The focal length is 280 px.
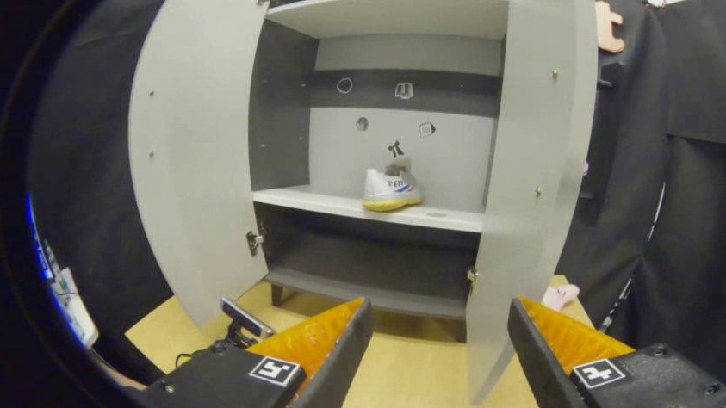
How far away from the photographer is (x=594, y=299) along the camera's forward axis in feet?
2.741

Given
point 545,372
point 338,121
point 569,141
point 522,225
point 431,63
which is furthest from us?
point 338,121

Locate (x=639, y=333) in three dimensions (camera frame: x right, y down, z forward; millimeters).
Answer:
(1089, 669, 574)

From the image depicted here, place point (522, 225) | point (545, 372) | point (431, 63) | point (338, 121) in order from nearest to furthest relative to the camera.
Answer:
point (545, 372) → point (522, 225) → point (431, 63) → point (338, 121)

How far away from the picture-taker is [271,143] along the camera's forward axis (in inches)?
23.79

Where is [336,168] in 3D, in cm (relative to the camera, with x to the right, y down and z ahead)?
(-7.8, -11.3, 77.4)

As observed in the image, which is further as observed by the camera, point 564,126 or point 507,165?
point 507,165

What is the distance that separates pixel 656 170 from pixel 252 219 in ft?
4.332

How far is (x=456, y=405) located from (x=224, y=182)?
2.077 ft

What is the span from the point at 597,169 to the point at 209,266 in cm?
116.5

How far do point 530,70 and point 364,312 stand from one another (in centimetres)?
27.5

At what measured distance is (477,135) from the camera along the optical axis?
609 mm

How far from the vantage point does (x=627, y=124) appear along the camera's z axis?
58.9 centimetres

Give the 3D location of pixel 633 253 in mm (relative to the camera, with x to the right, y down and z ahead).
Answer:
(1082, 256, 700)

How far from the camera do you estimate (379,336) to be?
578 mm

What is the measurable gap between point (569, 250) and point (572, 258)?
0.152ft

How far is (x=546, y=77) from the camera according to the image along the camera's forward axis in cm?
16.0

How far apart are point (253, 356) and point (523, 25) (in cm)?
40.0

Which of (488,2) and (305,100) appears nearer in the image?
(488,2)

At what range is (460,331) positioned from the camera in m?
0.564

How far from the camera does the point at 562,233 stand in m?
0.141

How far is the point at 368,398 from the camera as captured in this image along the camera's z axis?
400 mm
